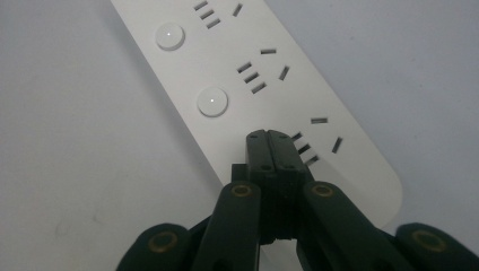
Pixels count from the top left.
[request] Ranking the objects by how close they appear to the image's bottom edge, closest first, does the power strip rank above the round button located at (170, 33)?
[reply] Yes
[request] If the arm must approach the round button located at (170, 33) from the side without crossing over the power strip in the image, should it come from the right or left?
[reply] Left
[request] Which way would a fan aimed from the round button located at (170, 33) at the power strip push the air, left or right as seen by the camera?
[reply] Right
